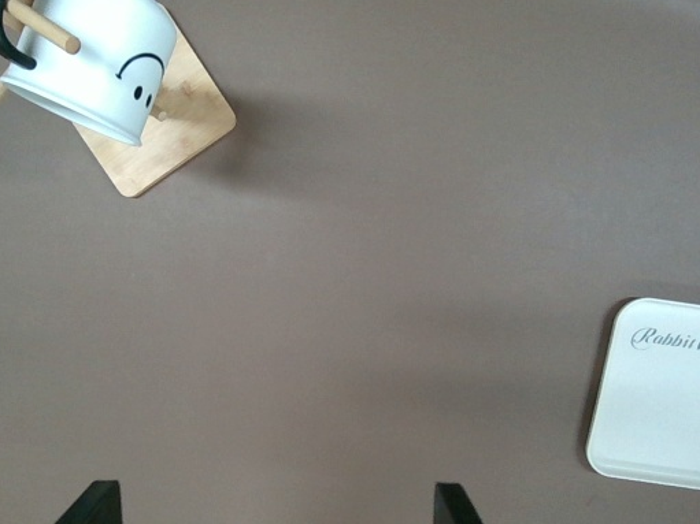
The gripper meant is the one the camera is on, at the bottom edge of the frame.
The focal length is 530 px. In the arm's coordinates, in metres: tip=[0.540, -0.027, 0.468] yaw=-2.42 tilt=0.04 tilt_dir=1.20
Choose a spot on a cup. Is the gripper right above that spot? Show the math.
Cup: at (104, 86)
Going straight down, the gripper lands at: (317, 320)
Offset right in the image ≈ -0.122 m
Offset up in the image ≈ 0.186 m
Image right, in the arm's axes = (cos(yaw), sin(yaw)) = (cos(-2.42), sin(-2.42)) = (-0.751, -0.661)
Image up, in the arm's axes = (-sin(yaw), cos(yaw)) = (0.661, -0.751)
Move = offset right × image right + offset up × image up = -0.122 × (-0.751, -0.661) + 0.186 × (0.661, -0.751) = (0.215, -0.059) m
Goal = tip + move = (0.540, -0.027) + (0.215, -0.059) = (0.755, -0.086) m
Distance to move = √(0.215² + (-0.059)²) = 0.223 m
Lined up (within 0.02 m)? 0.223 ≥ 0.02, so no
